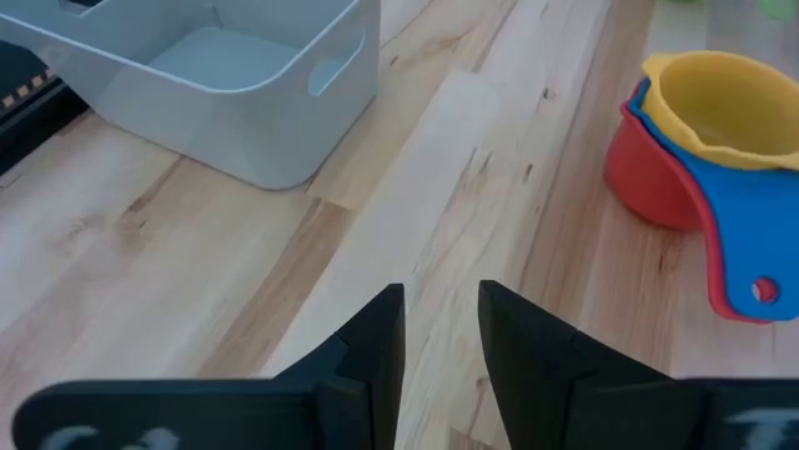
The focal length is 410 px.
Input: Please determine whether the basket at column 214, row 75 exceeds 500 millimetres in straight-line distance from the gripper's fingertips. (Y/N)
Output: N
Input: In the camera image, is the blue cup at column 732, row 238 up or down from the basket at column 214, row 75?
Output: down
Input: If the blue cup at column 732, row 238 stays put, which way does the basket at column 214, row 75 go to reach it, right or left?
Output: right
